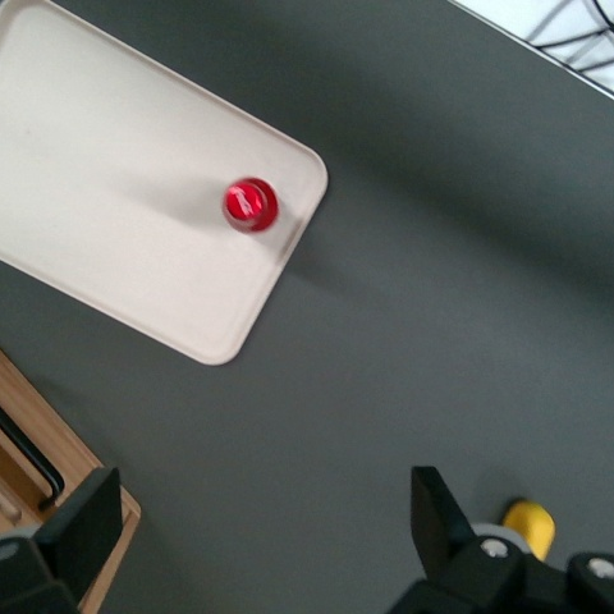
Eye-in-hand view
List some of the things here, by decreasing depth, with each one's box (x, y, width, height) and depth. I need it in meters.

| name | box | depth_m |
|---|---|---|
| yellow object | [501, 500, 54, 62] | 0.593 |
| red bottle | [223, 178, 56, 55] | 0.368 |

